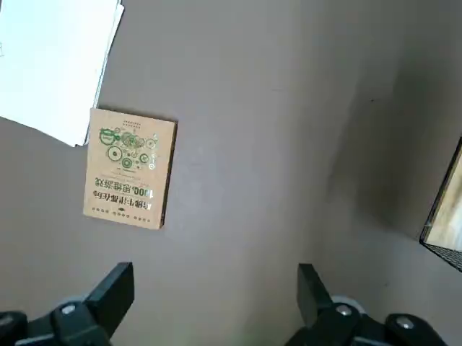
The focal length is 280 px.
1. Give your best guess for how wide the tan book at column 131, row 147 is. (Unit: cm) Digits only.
17.5
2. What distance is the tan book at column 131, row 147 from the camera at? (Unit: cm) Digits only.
56.3
